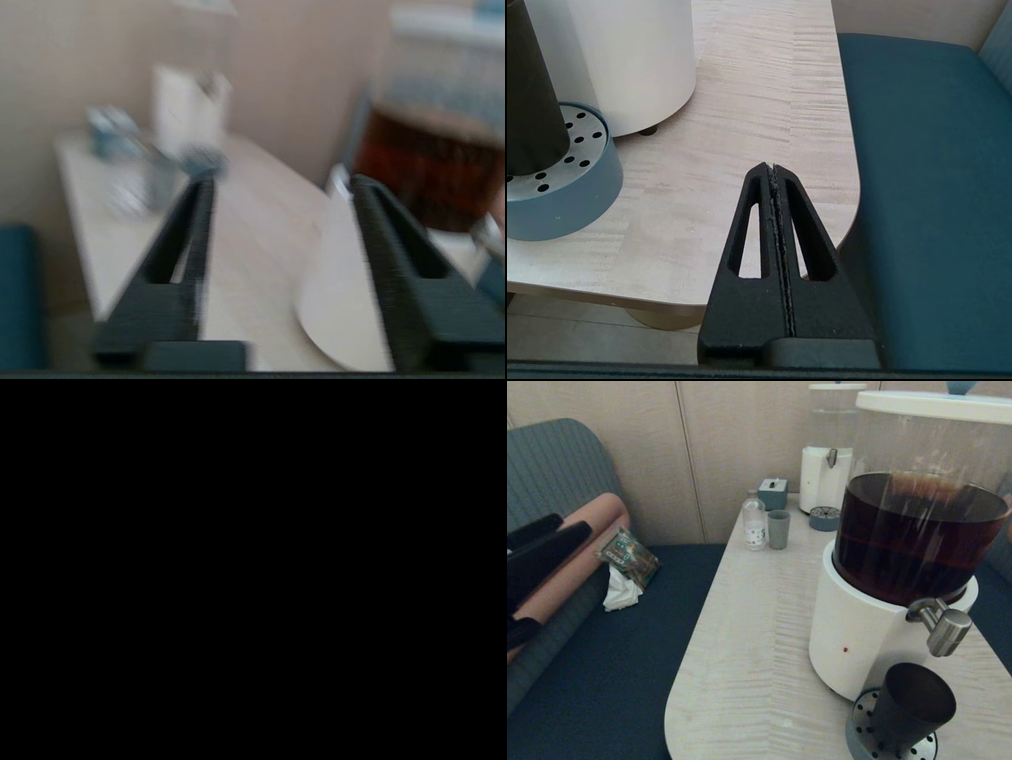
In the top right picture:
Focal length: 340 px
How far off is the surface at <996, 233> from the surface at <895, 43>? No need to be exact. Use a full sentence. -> The actual distance between the surface at <895, 43> and the surface at <996, 233> is close to 70 centimeters.
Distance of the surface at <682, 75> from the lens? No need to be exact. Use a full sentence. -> In this image, the depth of the surface at <682, 75> is roughly 34 centimeters.
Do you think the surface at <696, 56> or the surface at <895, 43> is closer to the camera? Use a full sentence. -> For the surface at <696, 56> versus the surface at <895, 43>, closer to the camera is the surface at <696, 56>.
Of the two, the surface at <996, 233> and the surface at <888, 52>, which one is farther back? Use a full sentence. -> Measured from the camera, the farther of the surface at <996, 233> and the surface at <888, 52> is the surface at <888, 52>.
